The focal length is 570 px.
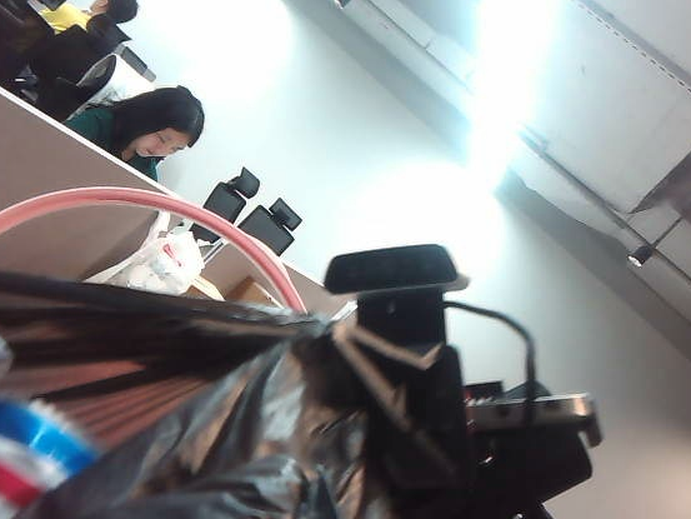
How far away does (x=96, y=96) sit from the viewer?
1920 mm

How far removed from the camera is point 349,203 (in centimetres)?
518.1

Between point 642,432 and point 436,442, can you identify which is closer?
point 436,442

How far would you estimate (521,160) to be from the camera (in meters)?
4.62

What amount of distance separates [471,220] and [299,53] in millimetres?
2354

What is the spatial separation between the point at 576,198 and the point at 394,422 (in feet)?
14.82

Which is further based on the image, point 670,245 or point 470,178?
point 470,178

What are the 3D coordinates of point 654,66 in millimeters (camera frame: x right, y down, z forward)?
(1380, -861, 2525)

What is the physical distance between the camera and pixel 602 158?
137.58 inches

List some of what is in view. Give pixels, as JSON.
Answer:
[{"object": "pink hoop", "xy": [123, 209]}]

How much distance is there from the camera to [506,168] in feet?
16.77

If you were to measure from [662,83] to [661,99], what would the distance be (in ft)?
0.38

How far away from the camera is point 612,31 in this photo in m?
2.55

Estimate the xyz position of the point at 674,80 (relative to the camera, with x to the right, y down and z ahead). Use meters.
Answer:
(1.450, -0.789, 2.488)

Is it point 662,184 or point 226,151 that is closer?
point 662,184

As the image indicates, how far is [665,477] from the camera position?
4526 mm

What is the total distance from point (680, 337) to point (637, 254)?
128.5 cm

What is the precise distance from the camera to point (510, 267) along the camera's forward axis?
4.98 meters
